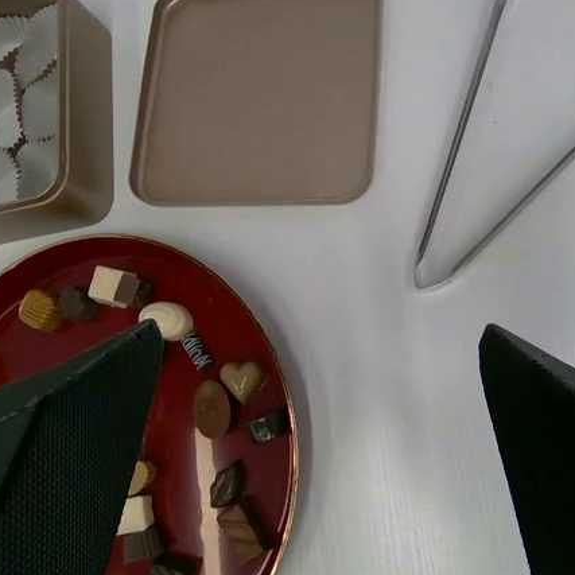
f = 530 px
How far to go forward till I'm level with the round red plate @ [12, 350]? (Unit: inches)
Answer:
5.0 inches
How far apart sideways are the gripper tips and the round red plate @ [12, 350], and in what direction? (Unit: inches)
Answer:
9.3 inches left
